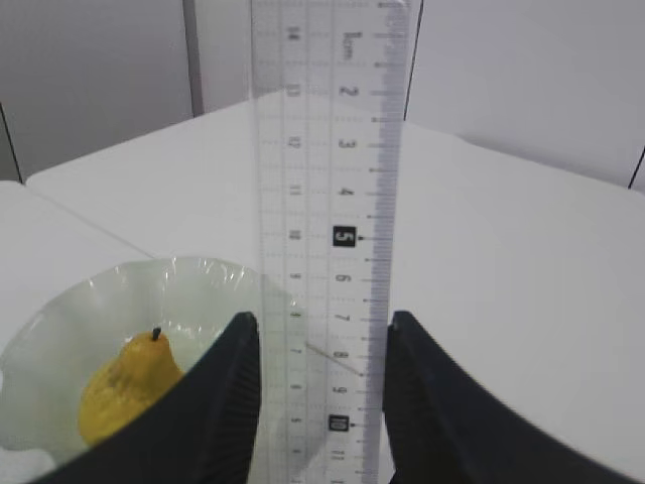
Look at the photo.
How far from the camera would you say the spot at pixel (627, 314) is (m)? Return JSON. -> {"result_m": 0.515}
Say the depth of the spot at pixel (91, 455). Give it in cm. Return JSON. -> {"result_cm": 6.6}
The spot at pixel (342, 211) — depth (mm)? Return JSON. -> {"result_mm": 109}
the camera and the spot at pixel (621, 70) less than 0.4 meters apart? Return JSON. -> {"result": false}
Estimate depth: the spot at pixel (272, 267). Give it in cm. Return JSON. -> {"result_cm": 11.6}
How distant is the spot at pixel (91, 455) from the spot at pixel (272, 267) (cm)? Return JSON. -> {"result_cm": 5.8}
